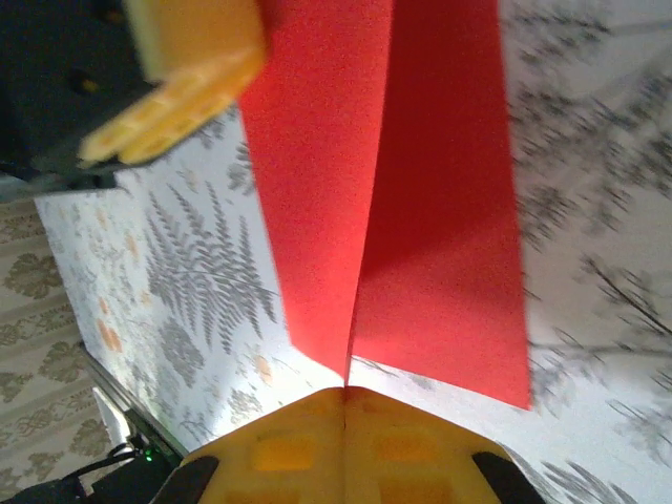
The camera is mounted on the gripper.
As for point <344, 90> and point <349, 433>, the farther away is point <344, 90>.
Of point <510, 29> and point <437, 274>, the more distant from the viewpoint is point <437, 274>.
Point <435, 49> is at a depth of 9 centimetres.
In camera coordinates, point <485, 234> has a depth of 10 centimetres.
